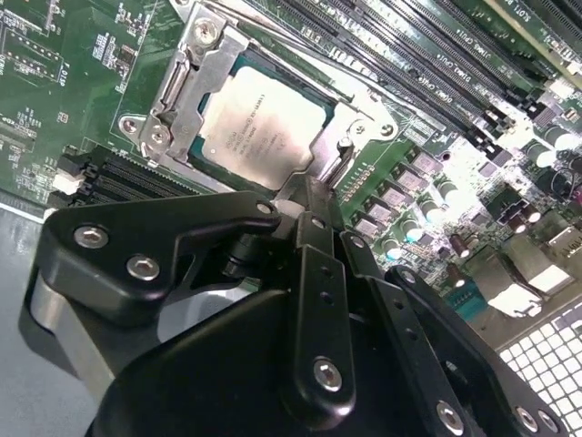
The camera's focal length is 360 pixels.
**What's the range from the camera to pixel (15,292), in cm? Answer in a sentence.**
It's roughly 14cm from the lens.

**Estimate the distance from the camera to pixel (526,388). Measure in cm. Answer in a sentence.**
The depth is 9cm.

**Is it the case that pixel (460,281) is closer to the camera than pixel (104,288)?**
No.

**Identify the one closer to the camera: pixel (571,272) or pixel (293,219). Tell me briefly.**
pixel (293,219)

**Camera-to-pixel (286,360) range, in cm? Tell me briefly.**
Close to 7cm.

